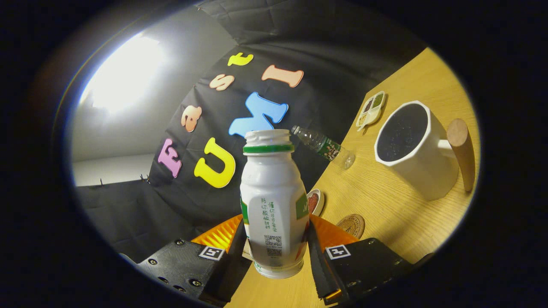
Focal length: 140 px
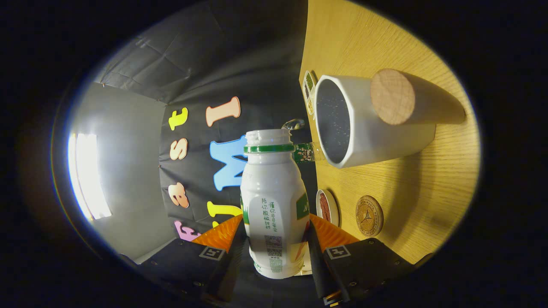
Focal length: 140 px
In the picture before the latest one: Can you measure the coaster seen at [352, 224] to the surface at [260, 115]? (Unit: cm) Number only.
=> 79
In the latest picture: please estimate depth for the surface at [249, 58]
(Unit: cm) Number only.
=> 62
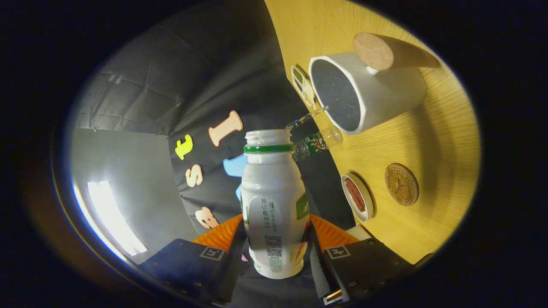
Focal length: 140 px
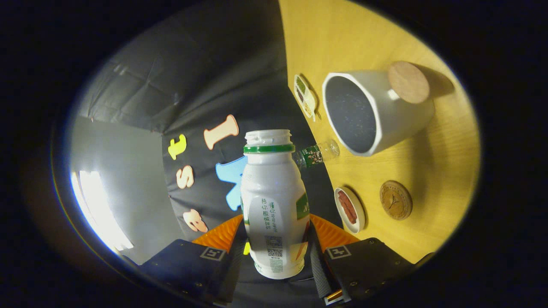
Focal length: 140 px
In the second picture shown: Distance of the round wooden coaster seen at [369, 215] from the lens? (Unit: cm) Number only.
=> 16
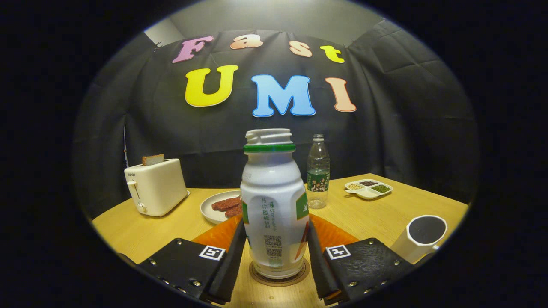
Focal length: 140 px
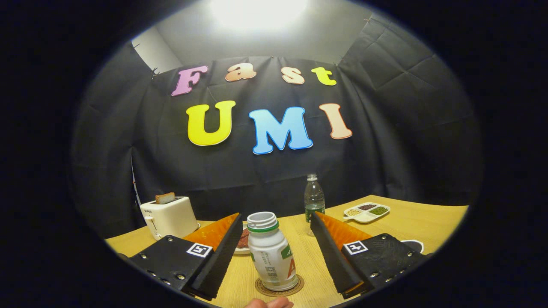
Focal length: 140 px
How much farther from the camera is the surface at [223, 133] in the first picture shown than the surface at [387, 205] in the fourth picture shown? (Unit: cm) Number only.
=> 68
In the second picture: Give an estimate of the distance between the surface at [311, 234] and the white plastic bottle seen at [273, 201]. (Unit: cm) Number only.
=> 5
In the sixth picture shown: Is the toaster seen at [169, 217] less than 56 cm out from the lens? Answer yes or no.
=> Yes
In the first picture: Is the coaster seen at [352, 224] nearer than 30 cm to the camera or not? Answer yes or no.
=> Yes
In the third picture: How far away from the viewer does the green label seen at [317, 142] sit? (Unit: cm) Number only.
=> 35
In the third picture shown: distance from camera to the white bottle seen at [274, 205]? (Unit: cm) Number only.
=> 9
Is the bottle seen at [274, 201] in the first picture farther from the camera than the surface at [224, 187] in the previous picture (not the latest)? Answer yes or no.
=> No
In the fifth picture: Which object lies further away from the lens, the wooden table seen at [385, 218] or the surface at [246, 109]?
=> surface at [246, 109]
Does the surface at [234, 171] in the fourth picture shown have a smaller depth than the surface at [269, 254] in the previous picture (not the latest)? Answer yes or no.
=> No
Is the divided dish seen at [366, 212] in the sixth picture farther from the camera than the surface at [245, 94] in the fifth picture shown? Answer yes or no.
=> No
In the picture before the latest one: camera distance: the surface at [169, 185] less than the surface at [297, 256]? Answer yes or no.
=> No
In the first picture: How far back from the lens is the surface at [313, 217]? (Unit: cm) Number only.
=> 12
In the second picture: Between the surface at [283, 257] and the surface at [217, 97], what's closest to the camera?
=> surface at [283, 257]
